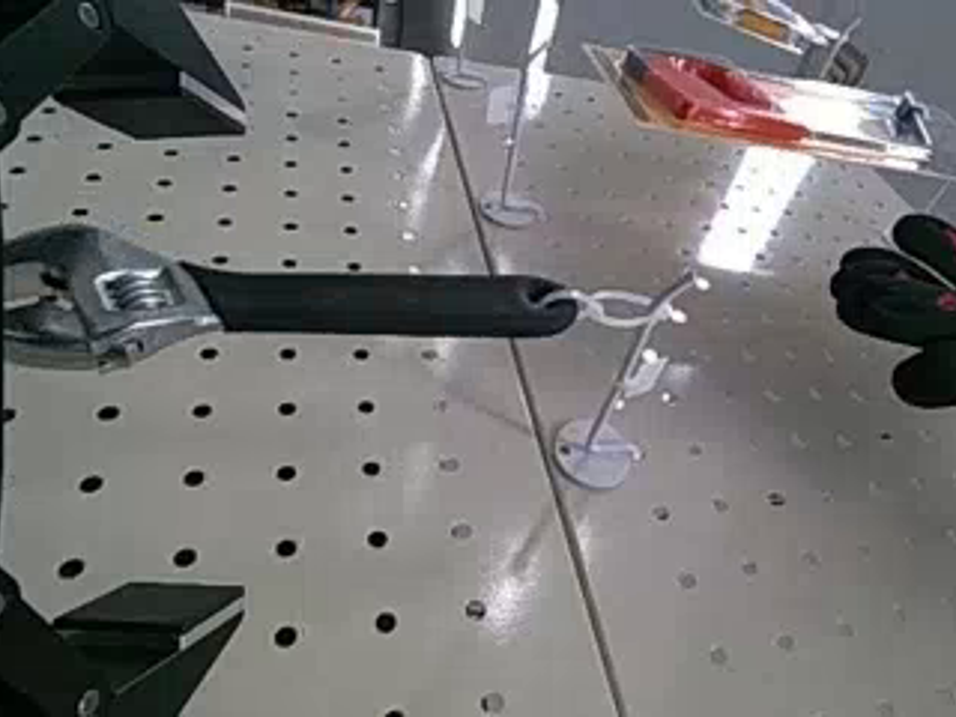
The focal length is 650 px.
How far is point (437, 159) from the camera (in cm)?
40.1
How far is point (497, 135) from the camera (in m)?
0.442
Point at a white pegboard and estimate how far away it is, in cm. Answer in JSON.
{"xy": [309, 470], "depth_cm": 22.9}
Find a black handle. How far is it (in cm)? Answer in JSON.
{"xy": [386, 306], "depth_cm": 16.6}
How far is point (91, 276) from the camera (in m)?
0.145
